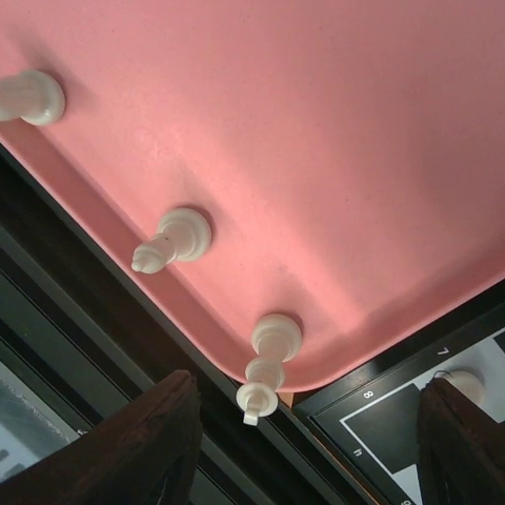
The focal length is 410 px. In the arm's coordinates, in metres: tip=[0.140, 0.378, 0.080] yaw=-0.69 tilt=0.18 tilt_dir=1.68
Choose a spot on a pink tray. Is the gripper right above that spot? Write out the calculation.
Pink tray: pixel (383, 157)
Spot straight below the gripper: (335, 289)
Gap right in the picture ≈ 0.015 m
Gap up in the picture ≈ 0.049 m
Picture right, in the arm's axes = (cos(yaw), sin(yaw)) = (cos(-0.69), sin(-0.69)) = (0.771, -0.637)
Picture up, in the arm's axes = (-sin(yaw), cos(yaw)) = (0.637, 0.771)
Move = gap right × picture right + gap up × picture up = 0.015 × (0.771, -0.637) + 0.049 × (0.637, 0.771) = (0.043, 0.028) m
Target = tip + move = (0.140, 0.378) + (0.043, 0.028) = (0.183, 0.406) m
Length of the move = √(0.043² + 0.028²) = 0.051 m
Lined up (within 0.02 m)? 0.051 ≥ 0.02, so no
